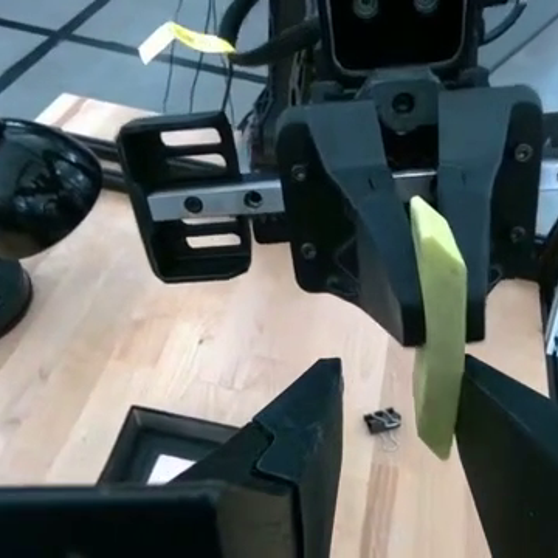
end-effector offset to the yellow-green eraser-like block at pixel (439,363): Right by 8 mm; up by 8 mm; back by 11 mm
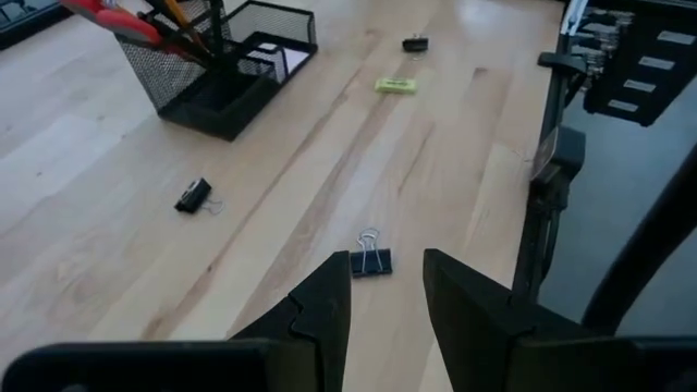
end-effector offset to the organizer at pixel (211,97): Left by 176 mm; up by 28 mm; forward by 332 mm
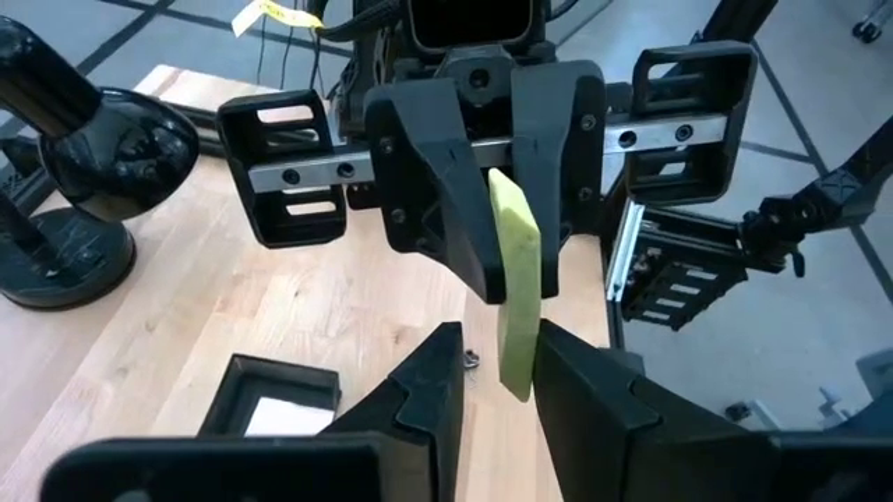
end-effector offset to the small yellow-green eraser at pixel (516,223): Right by 3 mm; up by 30 mm; back by 8 mm
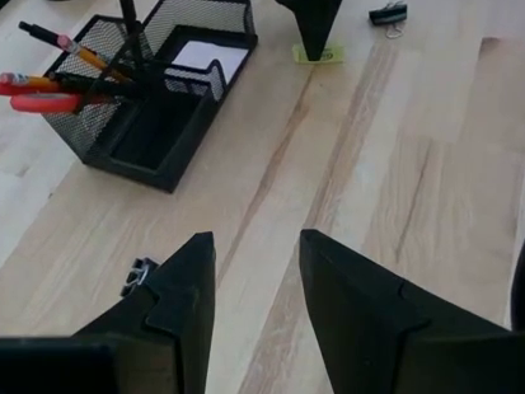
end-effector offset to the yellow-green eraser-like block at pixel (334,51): Right by 110 mm; up by 28 mm; forward by 340 mm
